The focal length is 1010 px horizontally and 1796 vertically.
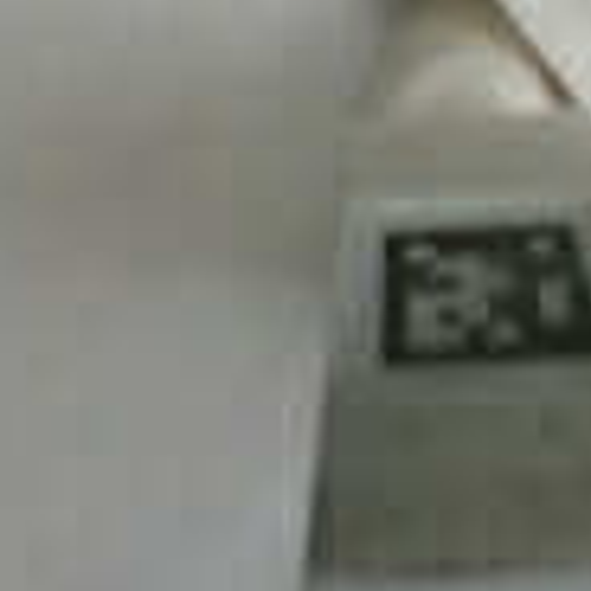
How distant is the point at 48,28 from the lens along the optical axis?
0.169 meters

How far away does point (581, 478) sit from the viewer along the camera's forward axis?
72 mm

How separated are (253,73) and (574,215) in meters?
0.080

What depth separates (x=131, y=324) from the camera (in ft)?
0.581

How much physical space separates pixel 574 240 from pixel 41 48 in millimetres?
103

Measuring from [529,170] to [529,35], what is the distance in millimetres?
35

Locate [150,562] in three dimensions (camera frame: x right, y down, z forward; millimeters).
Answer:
(-25, 26, 185)

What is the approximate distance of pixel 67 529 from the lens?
0.609ft

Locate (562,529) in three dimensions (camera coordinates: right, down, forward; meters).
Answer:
(0.018, 0.009, 0.069)

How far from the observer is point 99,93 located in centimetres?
17.0

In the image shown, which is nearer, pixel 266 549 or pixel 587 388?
pixel 587 388

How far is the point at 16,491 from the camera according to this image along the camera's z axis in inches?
7.29

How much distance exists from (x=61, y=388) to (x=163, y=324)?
19 millimetres

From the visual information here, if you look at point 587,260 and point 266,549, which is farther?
point 266,549

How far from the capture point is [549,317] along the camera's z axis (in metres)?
0.085

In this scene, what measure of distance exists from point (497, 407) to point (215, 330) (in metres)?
0.102

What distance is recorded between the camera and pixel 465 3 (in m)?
0.153

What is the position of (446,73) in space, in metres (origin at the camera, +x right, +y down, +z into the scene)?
(0.021, -0.017, 0.138)

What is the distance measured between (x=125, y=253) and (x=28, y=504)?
1.25 inches

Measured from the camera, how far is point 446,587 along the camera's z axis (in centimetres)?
6.7
